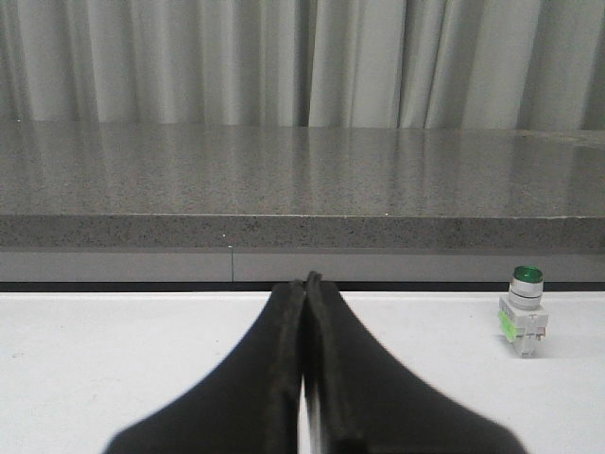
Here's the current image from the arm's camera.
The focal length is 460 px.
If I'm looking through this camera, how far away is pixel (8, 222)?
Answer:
roughly 19.7 inches
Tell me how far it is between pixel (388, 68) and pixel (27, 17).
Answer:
roughly 31.5 inches
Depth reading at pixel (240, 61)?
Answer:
roughly 41.9 inches
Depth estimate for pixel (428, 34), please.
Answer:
roughly 41.2 inches
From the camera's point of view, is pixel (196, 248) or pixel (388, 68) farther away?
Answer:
pixel (388, 68)
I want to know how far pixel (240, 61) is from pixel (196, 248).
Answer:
roughly 26.1 inches
